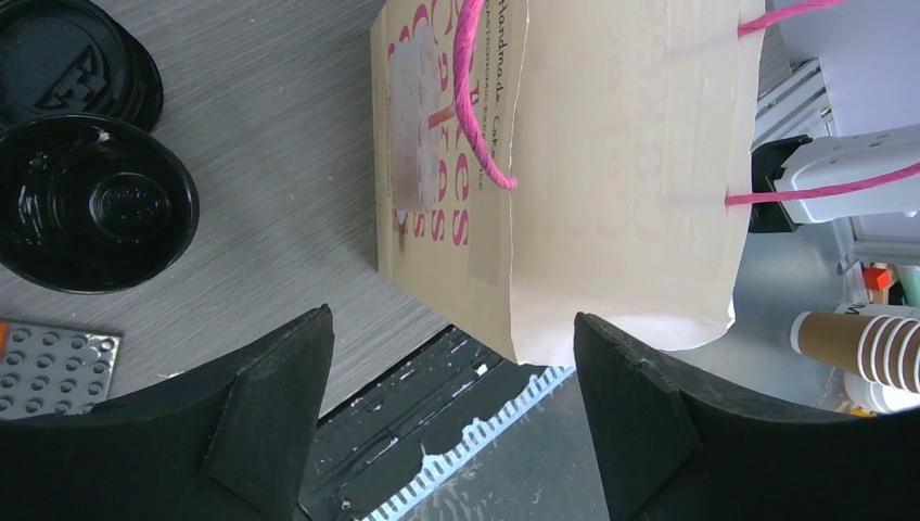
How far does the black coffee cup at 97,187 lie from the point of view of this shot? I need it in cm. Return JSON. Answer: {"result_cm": 30.0}
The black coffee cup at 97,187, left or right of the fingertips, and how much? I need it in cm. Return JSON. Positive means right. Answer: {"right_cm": -23.2}
